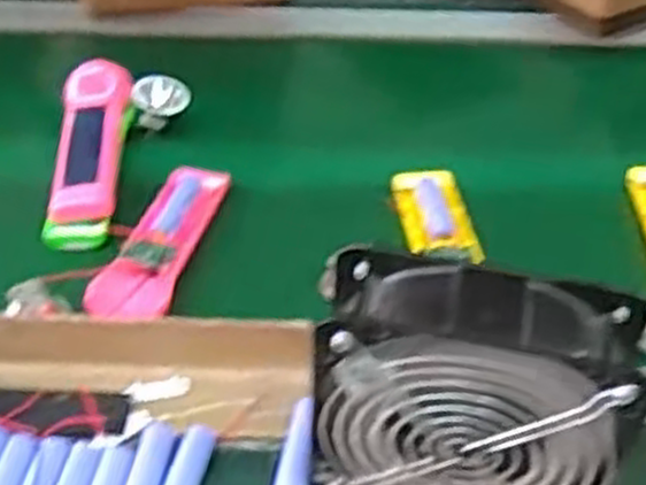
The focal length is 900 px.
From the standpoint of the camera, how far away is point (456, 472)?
441 millimetres

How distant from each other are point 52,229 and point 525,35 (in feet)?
1.63

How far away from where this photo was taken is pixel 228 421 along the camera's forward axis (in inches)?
20.66

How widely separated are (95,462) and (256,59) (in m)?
0.65

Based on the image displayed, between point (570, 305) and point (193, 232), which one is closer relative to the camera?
point (570, 305)

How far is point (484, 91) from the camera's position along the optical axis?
1.04 meters

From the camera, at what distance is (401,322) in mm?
407

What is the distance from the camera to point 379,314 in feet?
1.38

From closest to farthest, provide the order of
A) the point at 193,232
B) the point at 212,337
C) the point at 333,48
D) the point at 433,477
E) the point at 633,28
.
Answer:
the point at 433,477 < the point at 212,337 < the point at 193,232 < the point at 633,28 < the point at 333,48

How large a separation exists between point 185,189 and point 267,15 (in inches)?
12.41

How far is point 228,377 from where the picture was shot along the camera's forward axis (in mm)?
544

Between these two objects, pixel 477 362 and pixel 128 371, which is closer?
pixel 477 362

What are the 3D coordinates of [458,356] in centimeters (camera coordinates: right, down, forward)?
(5.9, 5.0, 39.2)

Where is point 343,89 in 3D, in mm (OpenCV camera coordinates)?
(24, -183, 1074)

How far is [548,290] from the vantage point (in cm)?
41.0

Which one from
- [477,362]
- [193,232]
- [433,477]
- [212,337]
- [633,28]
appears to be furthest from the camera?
[633,28]

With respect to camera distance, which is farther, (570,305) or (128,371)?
(128,371)

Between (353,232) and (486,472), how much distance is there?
711 mm

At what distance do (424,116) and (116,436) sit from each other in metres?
0.66

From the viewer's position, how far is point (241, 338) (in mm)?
543

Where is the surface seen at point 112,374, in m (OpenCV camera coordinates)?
(-0.127, 0.079, 0.544)

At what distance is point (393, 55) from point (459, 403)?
0.69m

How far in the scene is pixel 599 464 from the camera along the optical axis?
41.6 cm
